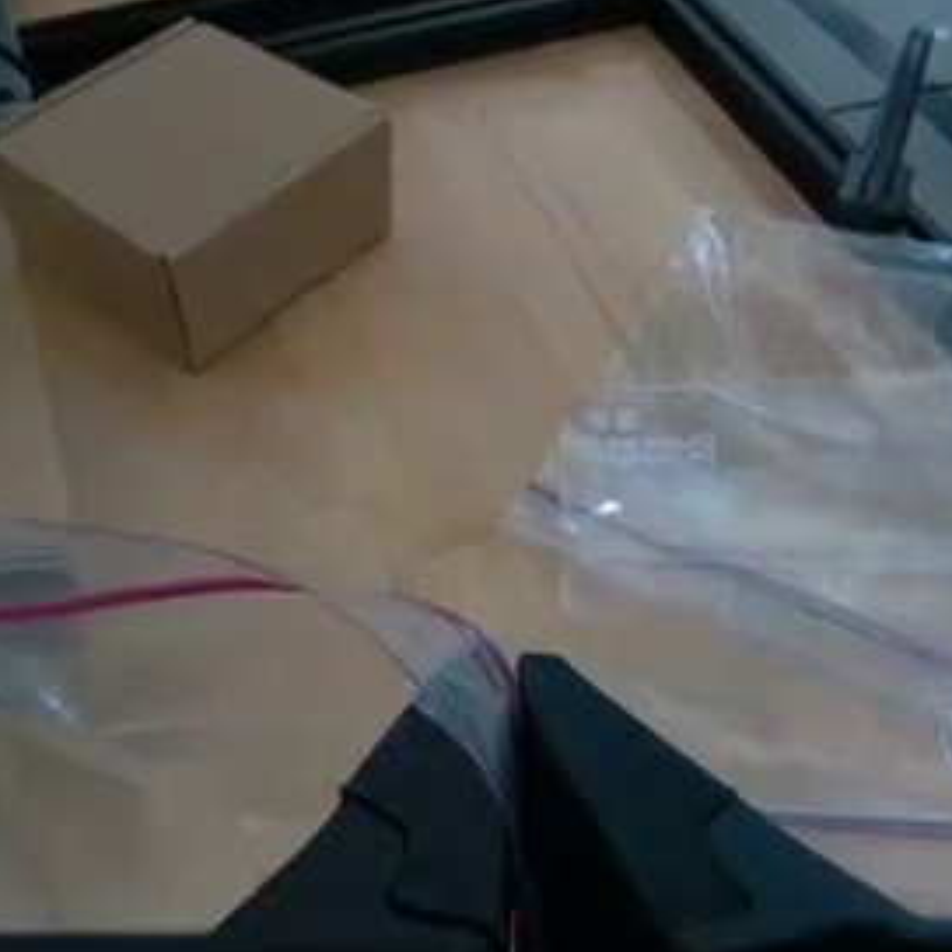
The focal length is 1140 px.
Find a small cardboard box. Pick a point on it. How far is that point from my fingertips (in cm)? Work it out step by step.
Where the fingertips would meet: pixel (497, 702), depth ~ 10.9 cm
Small cardboard box: pixel (194, 183), depth ~ 38.5 cm
Ahead = object depth - fingertip depth = 38.5 - 10.9 = 27.6 cm
Right of the fingertips ~ -7.6 cm
Down from the fingertips ~ -12.8 cm
Straight-line distance = sqrt(ahead**2 + right**2 + down**2) = sqrt(27.6**2 + (-7.6)**2 + (-12.8)**2) = 31.4 cm
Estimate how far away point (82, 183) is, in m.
0.387
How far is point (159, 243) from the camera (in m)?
0.367
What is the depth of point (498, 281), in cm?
42.5
